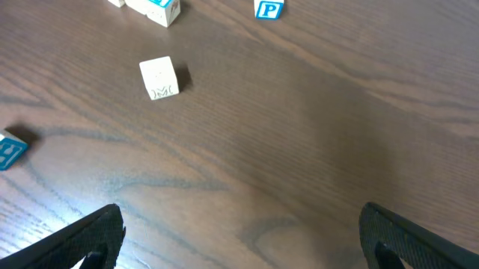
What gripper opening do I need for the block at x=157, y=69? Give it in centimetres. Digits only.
3.0

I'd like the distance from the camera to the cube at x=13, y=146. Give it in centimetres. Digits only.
21.4

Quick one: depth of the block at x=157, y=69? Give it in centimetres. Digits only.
23.9

